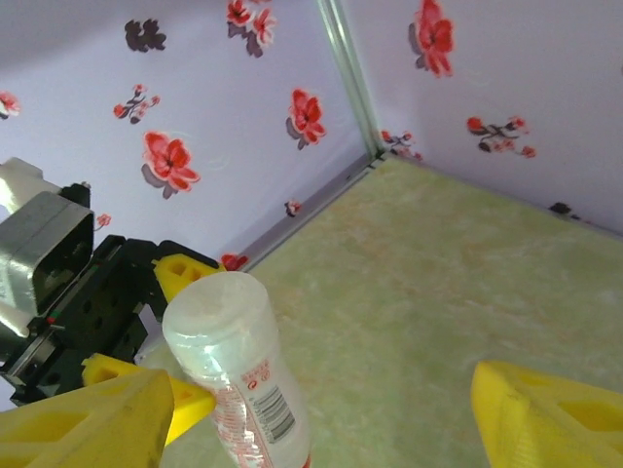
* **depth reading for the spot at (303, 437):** 22.6cm
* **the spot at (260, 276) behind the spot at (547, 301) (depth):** 22.8cm
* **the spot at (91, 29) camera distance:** 51.4cm
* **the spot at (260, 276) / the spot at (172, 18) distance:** 43.5cm
